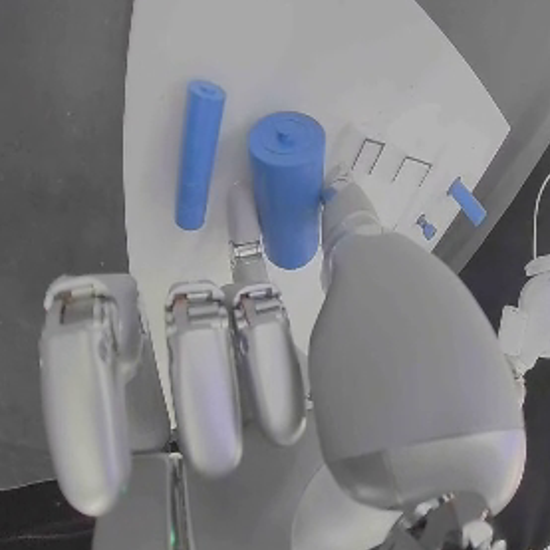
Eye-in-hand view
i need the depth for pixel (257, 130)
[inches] approximately 4.1 inches
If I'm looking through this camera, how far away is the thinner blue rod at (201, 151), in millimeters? approximately 92 millimeters
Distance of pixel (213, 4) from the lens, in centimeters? approximately 7.4 centimeters
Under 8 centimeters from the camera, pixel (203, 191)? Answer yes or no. no
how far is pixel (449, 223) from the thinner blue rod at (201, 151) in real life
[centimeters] approximately 35.8 centimeters
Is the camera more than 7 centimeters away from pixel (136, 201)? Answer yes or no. yes
